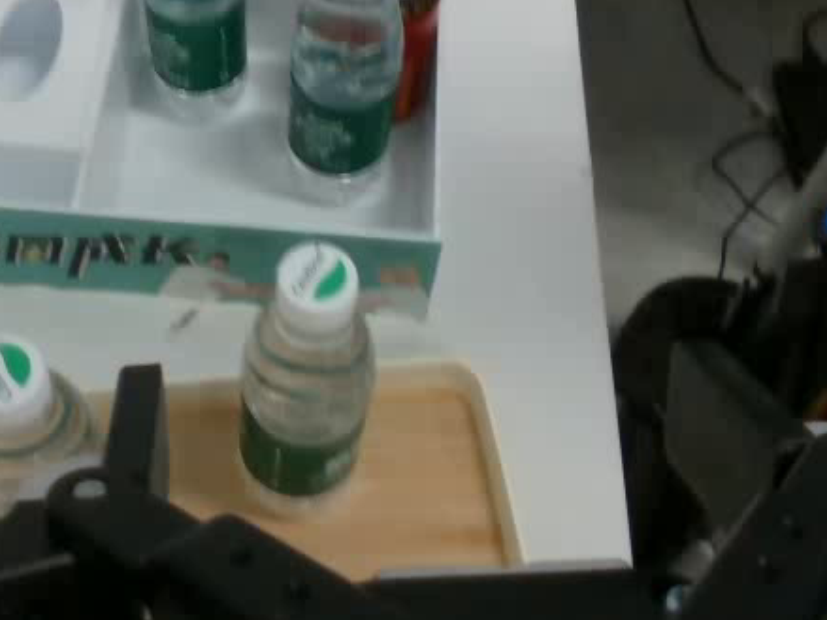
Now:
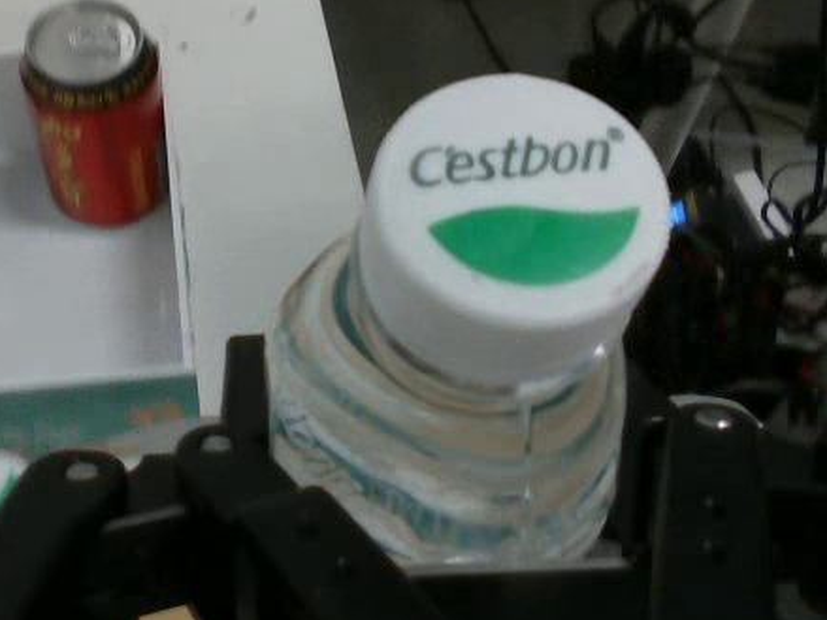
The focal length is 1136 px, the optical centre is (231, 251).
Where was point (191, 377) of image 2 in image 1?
[437, 246]
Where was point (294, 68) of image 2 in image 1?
[543, 18]
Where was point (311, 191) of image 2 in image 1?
[545, 123]
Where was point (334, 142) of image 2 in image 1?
[570, 84]
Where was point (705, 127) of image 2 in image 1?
out of view
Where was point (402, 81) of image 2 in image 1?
[608, 62]
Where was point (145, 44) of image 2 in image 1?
out of view
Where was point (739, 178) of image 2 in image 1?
out of view
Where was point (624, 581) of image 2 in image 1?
on the gripper
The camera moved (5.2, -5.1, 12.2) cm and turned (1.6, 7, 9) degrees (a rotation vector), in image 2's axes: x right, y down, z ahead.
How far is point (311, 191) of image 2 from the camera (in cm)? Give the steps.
In image 1: (545, 123)
Lens distortion: small
Corrected for the turn = (545, 123) rotated by (-1.6, -7, -9) degrees = (379, 122)
Disparity in y = 122 − 191 = -69 px
Pixels from centre = 122 − 251 = -129 px
Depth = (focal length × move down − pixels from centre × move ahead) / disparity = (1136 × (-5.1) − (-129) × 12.2) / (-69) = (-5793.6 − (-1573.8)) / (-69) = -4219.8 / (-69) = 61.2 cm
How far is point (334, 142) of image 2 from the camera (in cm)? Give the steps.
In image 1: (570, 84)
Lens distortion: small
Corrected for the turn = (570, 84) rotated by (-1.6, -7, -9) degrees = (396, 82)
Disparity in x = 396 − 334 = 62 px
Pixels from centre = 396 − 231 = 165 px
Depth = (focal length × move right − pixels from centre × move ahead) / disparity = (1136 × 5.2 − 165 × 12.2) / 62 = (5907.2 − 2013) / 62 = 3894.2 / 62 = 62.8 cm
